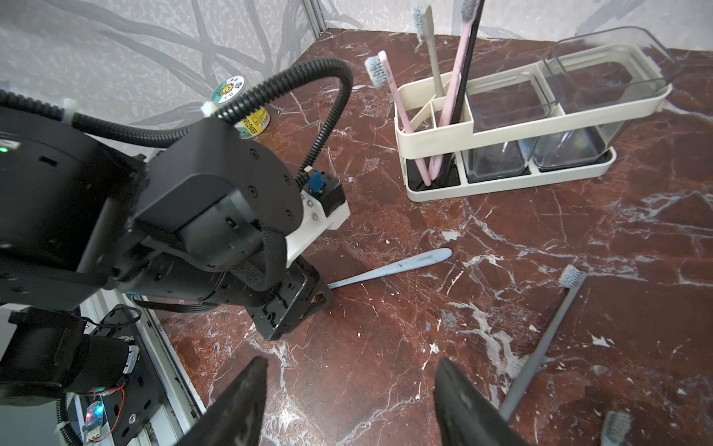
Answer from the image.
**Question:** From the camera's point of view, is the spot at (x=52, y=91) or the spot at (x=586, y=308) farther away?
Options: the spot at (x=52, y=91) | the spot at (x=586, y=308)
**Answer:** the spot at (x=52, y=91)

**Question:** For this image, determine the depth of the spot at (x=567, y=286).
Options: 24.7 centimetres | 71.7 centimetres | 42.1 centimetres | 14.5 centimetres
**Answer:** 24.7 centimetres

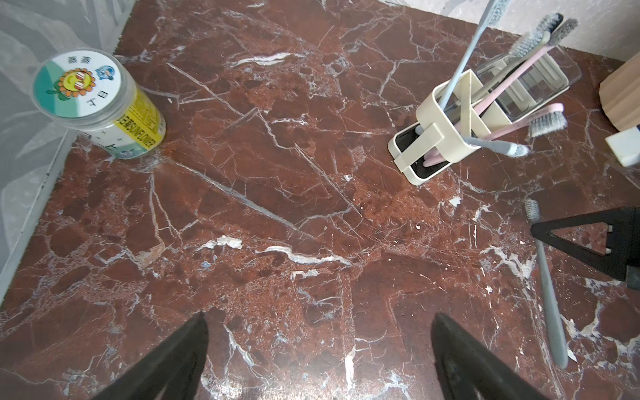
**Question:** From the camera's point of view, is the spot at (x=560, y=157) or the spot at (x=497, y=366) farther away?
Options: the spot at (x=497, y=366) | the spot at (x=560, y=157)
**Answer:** the spot at (x=560, y=157)

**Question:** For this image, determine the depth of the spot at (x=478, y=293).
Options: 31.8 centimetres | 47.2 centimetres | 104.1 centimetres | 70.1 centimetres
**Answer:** 31.8 centimetres

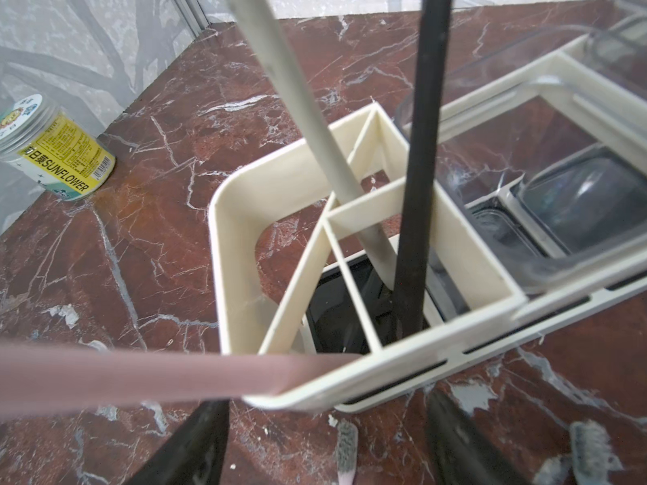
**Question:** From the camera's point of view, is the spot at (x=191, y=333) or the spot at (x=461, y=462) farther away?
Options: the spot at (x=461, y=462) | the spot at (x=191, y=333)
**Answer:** the spot at (x=191, y=333)

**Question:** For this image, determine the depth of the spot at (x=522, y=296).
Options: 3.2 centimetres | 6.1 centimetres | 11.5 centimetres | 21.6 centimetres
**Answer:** 6.1 centimetres

